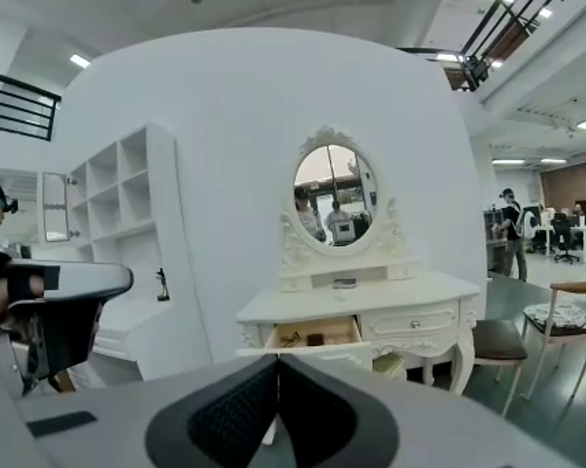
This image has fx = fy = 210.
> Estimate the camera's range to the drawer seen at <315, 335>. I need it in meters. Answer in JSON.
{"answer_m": 0.754}
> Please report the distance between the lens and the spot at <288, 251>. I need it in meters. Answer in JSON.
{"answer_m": 1.122}
